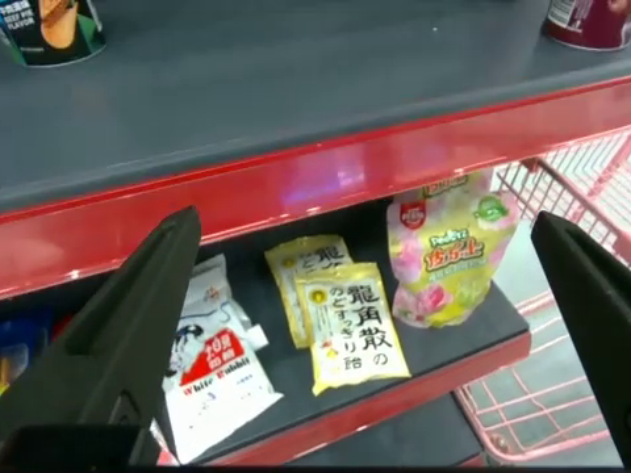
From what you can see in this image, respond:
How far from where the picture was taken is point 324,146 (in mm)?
244

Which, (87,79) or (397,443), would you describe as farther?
(397,443)

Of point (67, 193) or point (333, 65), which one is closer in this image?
point (67, 193)

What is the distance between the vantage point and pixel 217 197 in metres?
0.236

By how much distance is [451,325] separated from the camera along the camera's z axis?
62.8 centimetres

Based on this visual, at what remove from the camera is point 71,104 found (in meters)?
0.281

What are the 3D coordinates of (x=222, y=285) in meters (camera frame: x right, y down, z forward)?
(-0.131, 0.071, 0.622)

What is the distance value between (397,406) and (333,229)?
0.304 meters

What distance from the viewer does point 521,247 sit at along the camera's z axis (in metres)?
1.418

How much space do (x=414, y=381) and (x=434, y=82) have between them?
42.6 cm

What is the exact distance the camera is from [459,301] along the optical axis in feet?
1.962

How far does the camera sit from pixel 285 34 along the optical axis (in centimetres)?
34.6

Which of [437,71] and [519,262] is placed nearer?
[437,71]

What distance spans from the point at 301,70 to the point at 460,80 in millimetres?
106

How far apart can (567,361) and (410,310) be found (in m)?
0.770

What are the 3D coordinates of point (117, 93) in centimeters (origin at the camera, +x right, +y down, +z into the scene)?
(-12.8, -9.2, 28.8)

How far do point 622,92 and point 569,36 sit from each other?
5.9 centimetres

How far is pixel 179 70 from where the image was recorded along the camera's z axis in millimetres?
307

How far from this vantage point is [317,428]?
0.548 metres

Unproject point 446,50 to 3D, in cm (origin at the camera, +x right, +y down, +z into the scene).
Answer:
(9.6, -13.6, 31.5)

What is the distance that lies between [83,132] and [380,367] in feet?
1.482

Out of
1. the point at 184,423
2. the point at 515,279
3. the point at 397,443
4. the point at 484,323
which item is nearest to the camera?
the point at 184,423

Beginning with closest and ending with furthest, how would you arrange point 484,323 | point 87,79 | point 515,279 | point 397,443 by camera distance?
point 87,79 → point 484,323 → point 397,443 → point 515,279
